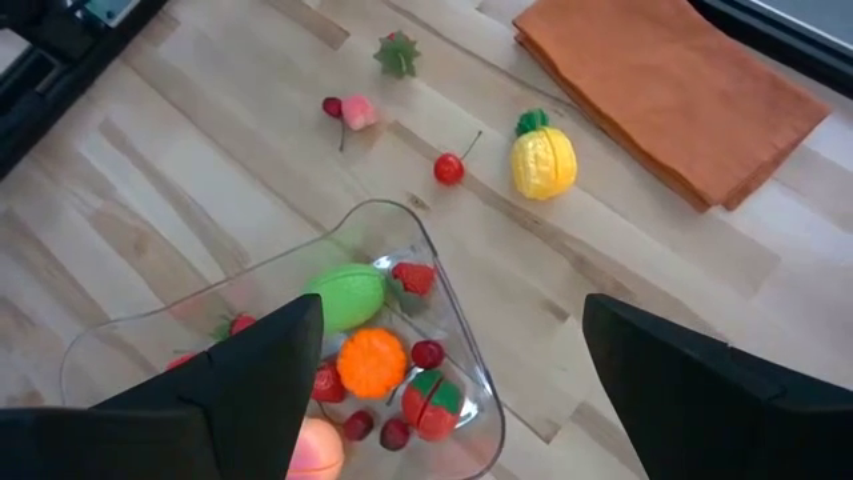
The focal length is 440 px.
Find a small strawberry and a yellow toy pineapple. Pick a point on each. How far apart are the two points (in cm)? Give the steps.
Small strawberry: pixel (416, 274), depth ≈ 34.1 cm
Yellow toy pineapple: pixel (543, 154), depth ≈ 32.4 cm
Offset across the image ≈ 13.1 cm
Depth offset = 34.1 - 32.4 = 1.7 cm
Distance = sqrt(offset across the image^2 + depth offset^2) = sqrt(13.1^2 + 1.7^2) = 13.2 cm
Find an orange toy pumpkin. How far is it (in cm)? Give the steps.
Pixel: (371, 358)
Edge pixels: (371, 328), (371, 398)
Apparent size = 398 - 328 = 70 px
Actual size ≈ 4.9 cm
Distance = focal length * actual size / apparent size = 440 * 4.9 / 70 = 30.8 cm
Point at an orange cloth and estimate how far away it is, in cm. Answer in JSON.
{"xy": [707, 115], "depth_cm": 34.4}
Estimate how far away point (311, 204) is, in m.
0.391
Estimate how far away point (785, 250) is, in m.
0.327
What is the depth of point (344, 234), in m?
0.381
